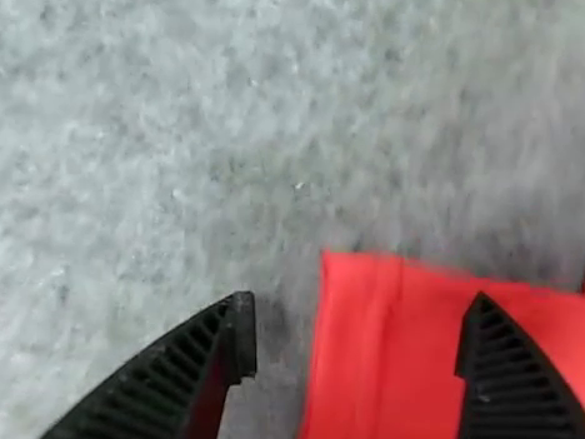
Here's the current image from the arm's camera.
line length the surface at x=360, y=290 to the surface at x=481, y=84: 5 cm
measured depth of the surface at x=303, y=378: 13 cm
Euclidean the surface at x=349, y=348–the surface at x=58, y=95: 8 cm
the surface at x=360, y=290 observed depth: 13 cm
